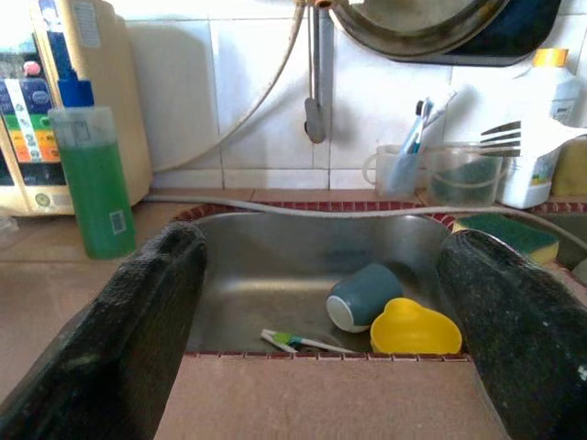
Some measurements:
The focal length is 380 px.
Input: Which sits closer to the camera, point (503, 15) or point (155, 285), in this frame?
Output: Point (155, 285).
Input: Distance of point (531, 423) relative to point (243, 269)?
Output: It's about 22.8 inches.
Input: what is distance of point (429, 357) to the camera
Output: Approximately 11.7 inches.
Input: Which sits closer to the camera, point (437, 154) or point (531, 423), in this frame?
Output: The closer one is point (531, 423).
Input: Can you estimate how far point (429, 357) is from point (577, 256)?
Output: That's roughly 18.4 inches.
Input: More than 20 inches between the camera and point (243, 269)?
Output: yes
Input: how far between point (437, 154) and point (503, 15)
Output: Somewhere around 8.4 inches.
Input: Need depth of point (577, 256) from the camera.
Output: Roughly 23.5 inches.
